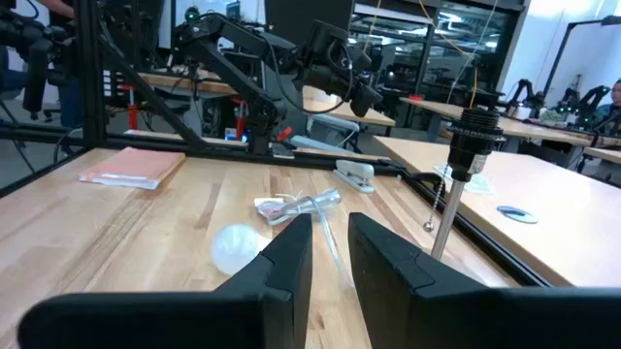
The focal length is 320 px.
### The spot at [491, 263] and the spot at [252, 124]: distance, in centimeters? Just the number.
53

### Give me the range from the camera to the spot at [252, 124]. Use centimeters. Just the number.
72

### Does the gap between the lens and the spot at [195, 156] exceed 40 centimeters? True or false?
true

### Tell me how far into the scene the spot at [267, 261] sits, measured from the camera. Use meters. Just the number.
0.07

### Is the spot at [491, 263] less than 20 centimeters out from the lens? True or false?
false

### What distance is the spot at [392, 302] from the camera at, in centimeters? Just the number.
7

